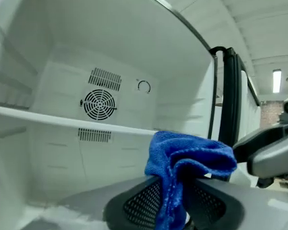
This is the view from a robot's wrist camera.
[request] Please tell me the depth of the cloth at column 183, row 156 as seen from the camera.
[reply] About 9.4 cm
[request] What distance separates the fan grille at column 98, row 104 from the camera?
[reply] About 27.4 cm
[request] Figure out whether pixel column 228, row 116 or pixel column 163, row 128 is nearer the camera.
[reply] Pixel column 228, row 116
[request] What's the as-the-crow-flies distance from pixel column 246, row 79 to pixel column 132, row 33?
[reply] About 28.0 cm
